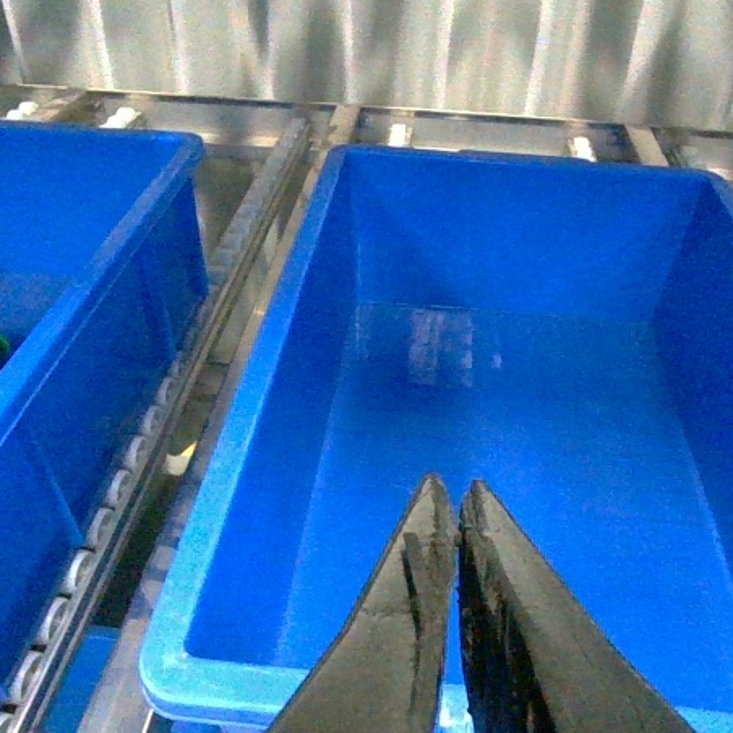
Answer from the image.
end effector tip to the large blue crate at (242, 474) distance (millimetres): 240
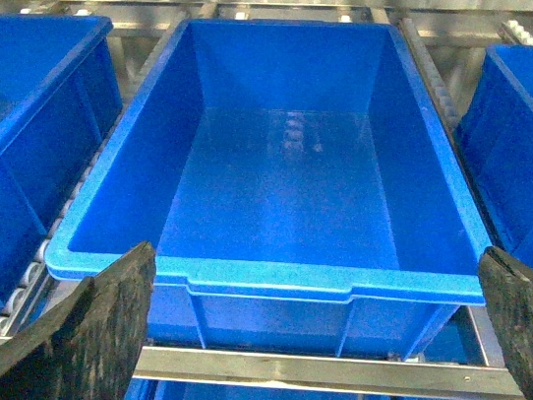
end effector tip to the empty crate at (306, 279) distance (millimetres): 191
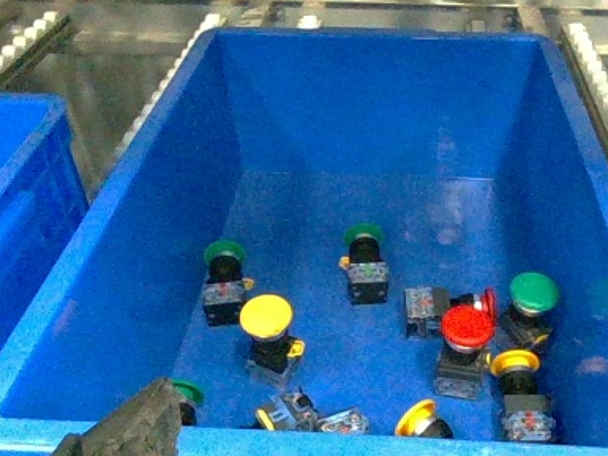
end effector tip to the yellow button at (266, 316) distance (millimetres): 417
